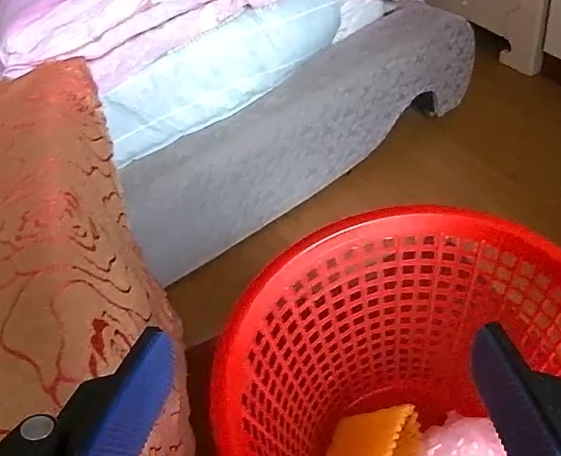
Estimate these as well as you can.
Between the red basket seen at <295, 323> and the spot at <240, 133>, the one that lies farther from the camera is the spot at <240, 133>.
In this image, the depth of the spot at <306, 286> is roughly 27.0 cm.
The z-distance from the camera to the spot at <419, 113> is 124.1 cm.
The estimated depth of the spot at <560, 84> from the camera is 128.3 cm.
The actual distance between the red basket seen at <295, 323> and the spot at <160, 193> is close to 60.5 cm.
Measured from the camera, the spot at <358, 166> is 113.5 cm away.
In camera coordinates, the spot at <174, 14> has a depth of 78.2 cm.
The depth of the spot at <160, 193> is 82.7 cm.
